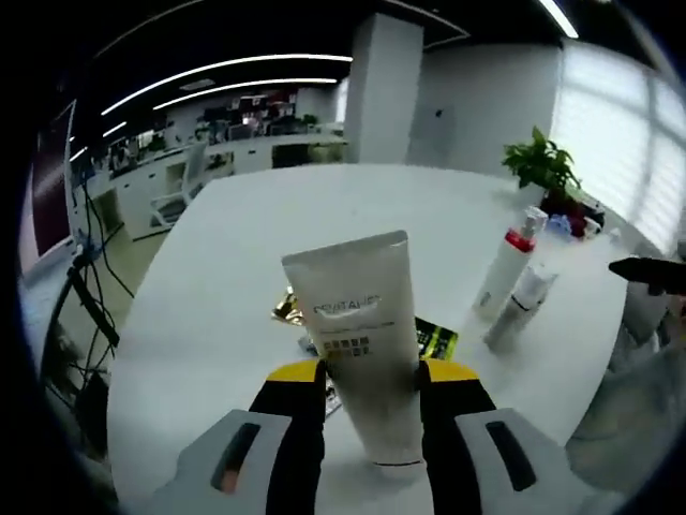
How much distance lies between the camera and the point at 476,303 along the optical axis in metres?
0.299

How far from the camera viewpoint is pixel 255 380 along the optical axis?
0.194 meters

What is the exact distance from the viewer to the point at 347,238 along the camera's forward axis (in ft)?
1.435

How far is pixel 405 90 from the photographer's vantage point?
2122 mm

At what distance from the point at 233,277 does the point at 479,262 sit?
17.66 inches

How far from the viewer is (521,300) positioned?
195 mm

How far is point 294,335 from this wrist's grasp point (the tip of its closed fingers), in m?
0.152

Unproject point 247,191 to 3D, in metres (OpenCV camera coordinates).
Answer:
(-0.390, -0.242, 0.652)

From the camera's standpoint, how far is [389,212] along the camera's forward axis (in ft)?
1.837

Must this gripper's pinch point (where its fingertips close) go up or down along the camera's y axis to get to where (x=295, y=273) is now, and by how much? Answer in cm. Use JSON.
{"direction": "up", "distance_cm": 4.7}

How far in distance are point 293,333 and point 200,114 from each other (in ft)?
18.688

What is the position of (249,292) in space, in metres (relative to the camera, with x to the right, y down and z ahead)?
(-0.168, 0.040, 0.297)

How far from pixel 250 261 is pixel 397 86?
9.064 feet

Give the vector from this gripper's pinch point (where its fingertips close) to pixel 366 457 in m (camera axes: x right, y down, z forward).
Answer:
(0.003, 0.118, 0.021)

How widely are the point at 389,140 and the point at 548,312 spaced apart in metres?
2.763

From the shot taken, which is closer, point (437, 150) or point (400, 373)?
point (400, 373)

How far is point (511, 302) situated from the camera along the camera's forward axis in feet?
0.679

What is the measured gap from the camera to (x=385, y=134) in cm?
245.3

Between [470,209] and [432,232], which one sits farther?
[470,209]

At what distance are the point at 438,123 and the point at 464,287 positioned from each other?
3184 millimetres

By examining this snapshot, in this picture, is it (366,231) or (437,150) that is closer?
(366,231)

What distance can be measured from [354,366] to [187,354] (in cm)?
24.4

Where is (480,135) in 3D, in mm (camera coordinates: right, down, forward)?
(1398, -1557, 2166)

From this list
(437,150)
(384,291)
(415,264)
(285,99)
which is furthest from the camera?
(285,99)

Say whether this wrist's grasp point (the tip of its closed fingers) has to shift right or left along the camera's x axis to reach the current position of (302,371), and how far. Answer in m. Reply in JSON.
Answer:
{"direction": "left", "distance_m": 0.026}

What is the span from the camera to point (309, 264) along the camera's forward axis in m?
0.084

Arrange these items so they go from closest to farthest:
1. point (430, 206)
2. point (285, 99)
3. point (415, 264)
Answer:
point (415, 264) < point (430, 206) < point (285, 99)
